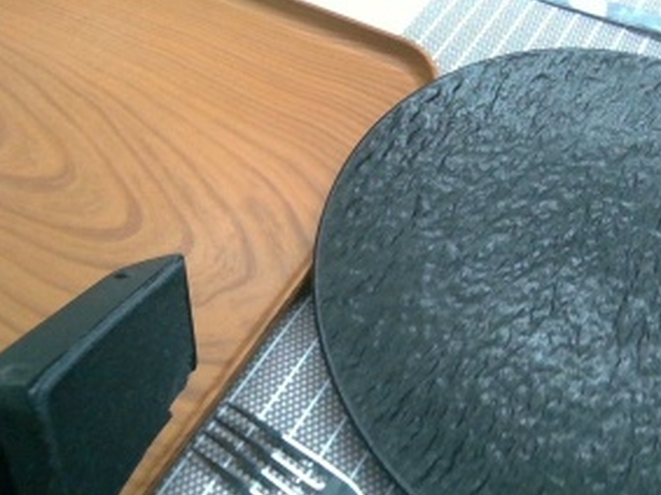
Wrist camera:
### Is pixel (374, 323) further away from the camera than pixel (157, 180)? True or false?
False

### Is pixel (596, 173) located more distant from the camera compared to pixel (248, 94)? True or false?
False

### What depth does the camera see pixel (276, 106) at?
Approximately 248 mm

